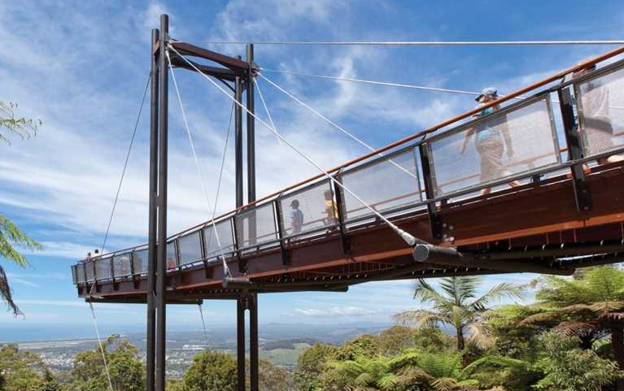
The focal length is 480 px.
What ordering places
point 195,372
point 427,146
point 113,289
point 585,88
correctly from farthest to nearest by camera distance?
point 195,372, point 113,289, point 427,146, point 585,88

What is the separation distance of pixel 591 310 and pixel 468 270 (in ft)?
24.8

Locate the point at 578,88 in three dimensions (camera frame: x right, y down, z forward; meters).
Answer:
(2.33, -0.94, 4.27)

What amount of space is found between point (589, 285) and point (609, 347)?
7.20 ft

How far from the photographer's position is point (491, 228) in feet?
17.1

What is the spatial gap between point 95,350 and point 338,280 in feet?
121

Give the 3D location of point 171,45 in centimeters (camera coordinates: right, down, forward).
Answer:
(-364, -388, 1250)

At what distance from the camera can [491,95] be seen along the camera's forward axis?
6.28m

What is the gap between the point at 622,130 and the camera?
13.0 ft

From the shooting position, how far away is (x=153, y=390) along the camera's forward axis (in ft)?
38.2

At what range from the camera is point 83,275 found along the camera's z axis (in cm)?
1820

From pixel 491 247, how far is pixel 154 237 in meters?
8.64

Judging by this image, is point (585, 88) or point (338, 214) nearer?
point (585, 88)

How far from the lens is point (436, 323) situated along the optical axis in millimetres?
17604

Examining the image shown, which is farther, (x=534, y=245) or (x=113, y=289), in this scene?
(x=113, y=289)

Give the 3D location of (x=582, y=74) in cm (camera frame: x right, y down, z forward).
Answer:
(239, -107, 433)

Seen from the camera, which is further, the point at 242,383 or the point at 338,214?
the point at 242,383

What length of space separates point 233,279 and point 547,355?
9005 millimetres

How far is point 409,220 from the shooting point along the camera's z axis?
6.04 meters

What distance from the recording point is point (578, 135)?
426 cm

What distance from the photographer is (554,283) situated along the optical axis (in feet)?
45.1

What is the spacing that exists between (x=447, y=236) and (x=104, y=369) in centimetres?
3651

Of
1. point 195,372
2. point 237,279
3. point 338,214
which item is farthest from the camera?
point 195,372
